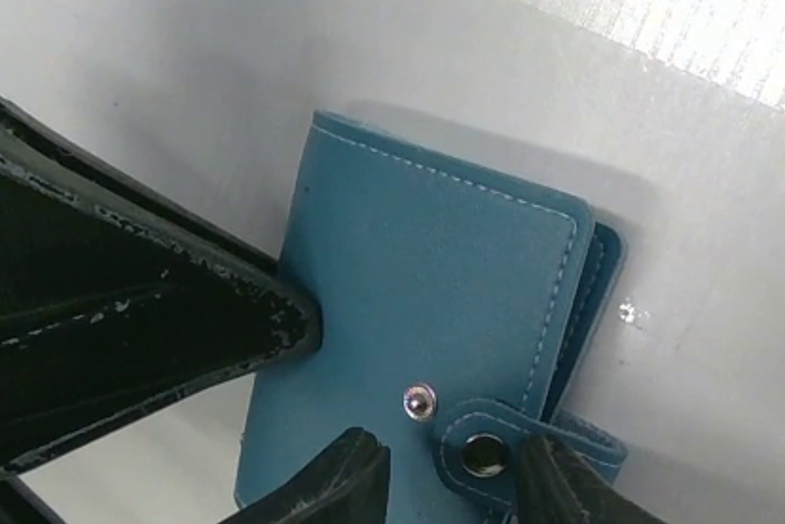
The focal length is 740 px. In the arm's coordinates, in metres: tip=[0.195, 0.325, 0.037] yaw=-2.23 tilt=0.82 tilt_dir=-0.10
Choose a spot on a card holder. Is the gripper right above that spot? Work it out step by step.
Card holder: at (459, 280)
Spot straight below the gripper: (458, 449)
Error right in the picture ~ -0.002 m
Error up in the picture ~ 0.034 m
Picture right, in the arm's axes = (cos(yaw), sin(yaw)) = (cos(-2.23), sin(-2.23)) = (-0.612, -0.790)
Picture up, in the arm's axes = (-sin(yaw), cos(yaw)) = (0.790, -0.612)
Move = error right * picture right + error up * picture up = -0.002 * (-0.612, -0.790) + 0.034 * (0.790, -0.612) = (0.028, -0.019) m
Goal = tip + move = (0.195, 0.325) + (0.028, -0.019) = (0.223, 0.306) m
Length of the move = sqrt(0.028**2 + (-0.019)**2) = 0.034 m
Lined up (within 0.02 m)? 0.034 >= 0.02, so no
